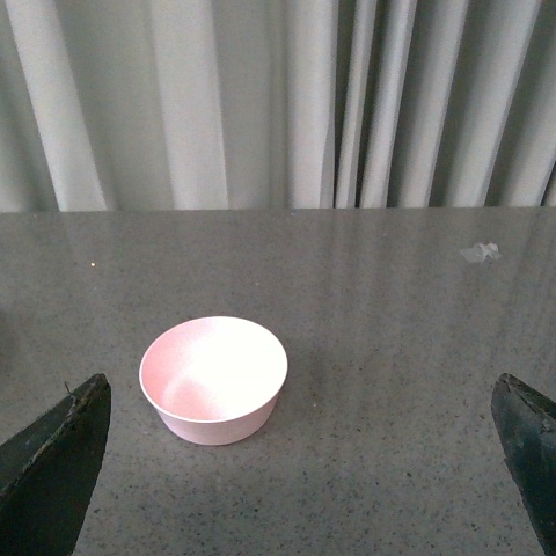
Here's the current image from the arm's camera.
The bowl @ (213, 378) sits 0.43m from the camera.
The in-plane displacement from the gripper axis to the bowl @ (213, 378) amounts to 0.05m left and 0.22m down.
